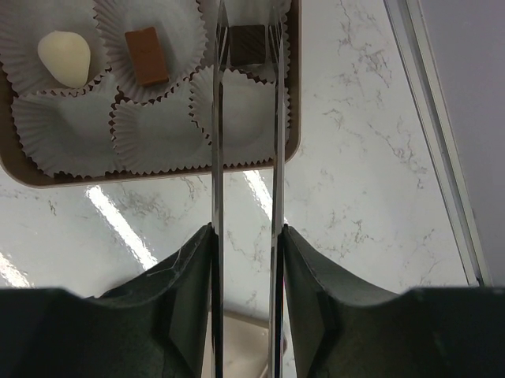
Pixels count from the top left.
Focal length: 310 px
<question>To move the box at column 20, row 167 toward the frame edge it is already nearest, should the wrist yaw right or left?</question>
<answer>Right</answer>
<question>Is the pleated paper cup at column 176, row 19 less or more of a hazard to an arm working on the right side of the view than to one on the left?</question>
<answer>Less</answer>
